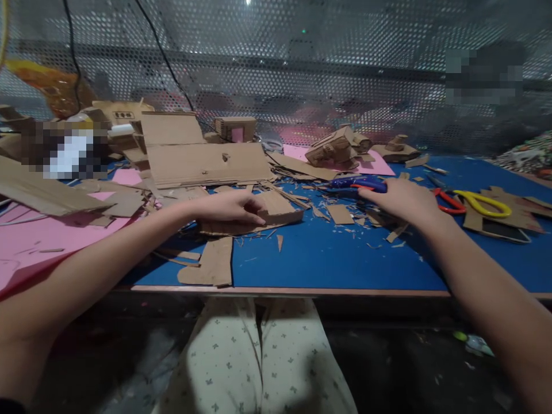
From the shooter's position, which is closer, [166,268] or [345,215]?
[166,268]

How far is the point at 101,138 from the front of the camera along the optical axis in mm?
433

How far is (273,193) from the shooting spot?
37.7 centimetres

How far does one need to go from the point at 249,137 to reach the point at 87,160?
16.54 inches

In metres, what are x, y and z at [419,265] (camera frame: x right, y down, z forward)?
(0.209, 0.114, 0.291)

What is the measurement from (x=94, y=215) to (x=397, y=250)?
49.0 cm

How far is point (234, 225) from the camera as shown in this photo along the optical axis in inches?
11.59

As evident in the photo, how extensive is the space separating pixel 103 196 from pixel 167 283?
24.5 cm

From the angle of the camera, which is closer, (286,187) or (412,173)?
(286,187)

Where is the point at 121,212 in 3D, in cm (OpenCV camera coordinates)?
(-25.3, 1.2, 27.5)

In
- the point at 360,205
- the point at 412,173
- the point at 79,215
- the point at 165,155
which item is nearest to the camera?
the point at 79,215

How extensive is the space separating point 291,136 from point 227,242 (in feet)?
2.267

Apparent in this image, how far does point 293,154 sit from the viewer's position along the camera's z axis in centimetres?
58.6

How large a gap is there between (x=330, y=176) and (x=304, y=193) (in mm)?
116

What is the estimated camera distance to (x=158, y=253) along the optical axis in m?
0.241

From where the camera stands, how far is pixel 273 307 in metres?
0.522

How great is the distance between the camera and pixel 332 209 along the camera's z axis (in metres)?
0.372

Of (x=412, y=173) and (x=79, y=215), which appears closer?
(x=79, y=215)

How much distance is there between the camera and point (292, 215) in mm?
303

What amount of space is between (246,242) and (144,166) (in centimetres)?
33.8

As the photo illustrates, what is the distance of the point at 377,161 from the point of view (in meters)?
0.585

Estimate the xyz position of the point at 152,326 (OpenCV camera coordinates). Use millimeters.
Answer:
(-561, 723, 782)

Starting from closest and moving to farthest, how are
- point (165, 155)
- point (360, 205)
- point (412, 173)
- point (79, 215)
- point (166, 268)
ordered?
point (166, 268), point (79, 215), point (165, 155), point (360, 205), point (412, 173)
